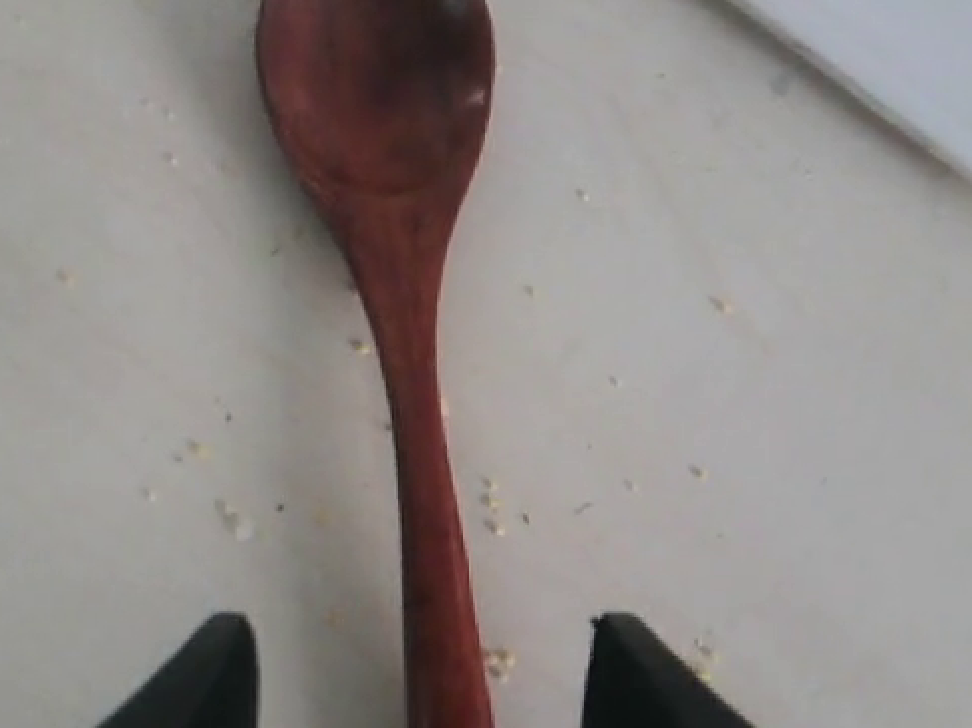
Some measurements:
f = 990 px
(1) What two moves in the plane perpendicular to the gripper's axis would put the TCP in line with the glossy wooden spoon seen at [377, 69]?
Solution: 0.8 centimeters left, 6.9 centimeters up
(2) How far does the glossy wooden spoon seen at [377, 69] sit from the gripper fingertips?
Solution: 10.4 centimeters
